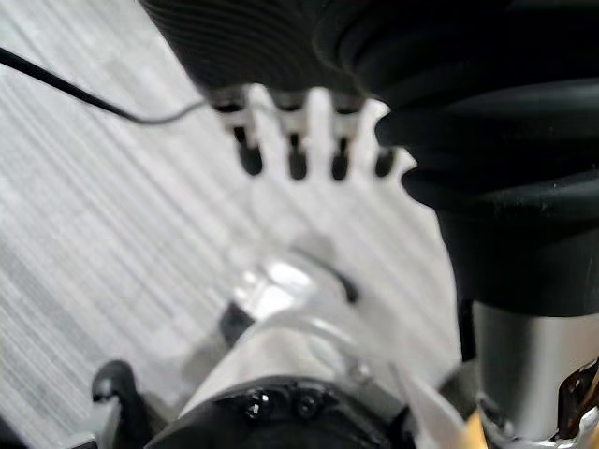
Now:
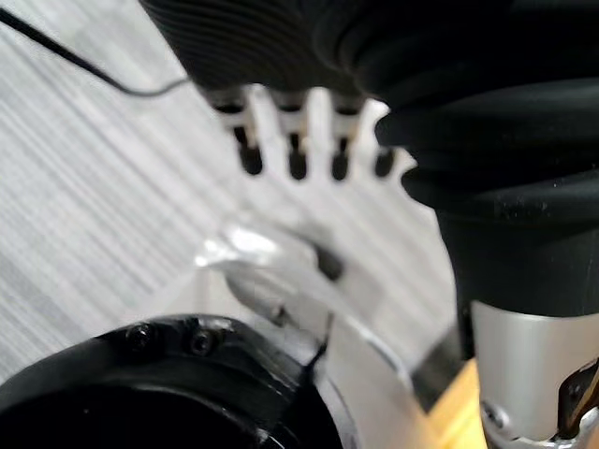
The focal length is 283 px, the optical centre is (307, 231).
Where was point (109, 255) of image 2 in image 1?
[131, 274]
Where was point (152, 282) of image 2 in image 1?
[170, 302]
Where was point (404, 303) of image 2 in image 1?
[420, 331]
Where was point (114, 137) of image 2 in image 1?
[142, 158]
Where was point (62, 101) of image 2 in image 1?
[93, 123]
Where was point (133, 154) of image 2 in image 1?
[159, 176]
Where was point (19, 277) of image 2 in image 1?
[41, 293]
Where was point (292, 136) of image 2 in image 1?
on the gripper
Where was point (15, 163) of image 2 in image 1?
[44, 181]
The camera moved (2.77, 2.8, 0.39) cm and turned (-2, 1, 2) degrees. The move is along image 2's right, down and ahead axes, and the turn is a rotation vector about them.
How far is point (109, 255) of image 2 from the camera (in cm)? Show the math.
Match in image 1: (131, 274)
Lens distortion: small
Without the rotation = (131, 274) rotated by (2, -1, -2) degrees = (126, 271)
Parallax in x = 126 − 109 = 17 px
Pixels from centre = 126 − 307 = -181 px
Depth = (focal length × move right − pixels from centre × move ahead) ÷ parallax = (283 × 2.77 − (-181) × 0.39) ÷ 17 = (783.91 − (-70.59)) ÷ 17 = 854.5 ÷ 17 = 50.3 cm
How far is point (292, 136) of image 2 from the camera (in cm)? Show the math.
Match in image 1: it moves with the camera, so can't triangulate
Depth ≈ 18.1 cm
